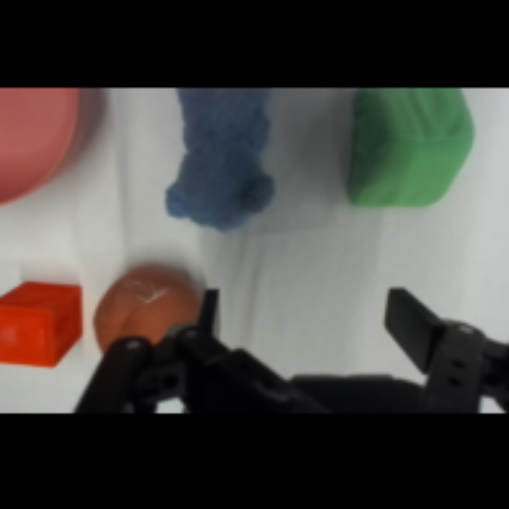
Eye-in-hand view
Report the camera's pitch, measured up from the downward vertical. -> 15°
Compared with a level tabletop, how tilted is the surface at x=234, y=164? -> 29°
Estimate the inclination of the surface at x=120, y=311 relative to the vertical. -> 65°
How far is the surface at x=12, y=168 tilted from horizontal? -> 42°
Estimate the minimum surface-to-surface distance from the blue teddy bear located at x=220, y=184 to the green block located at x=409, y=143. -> 3 inches
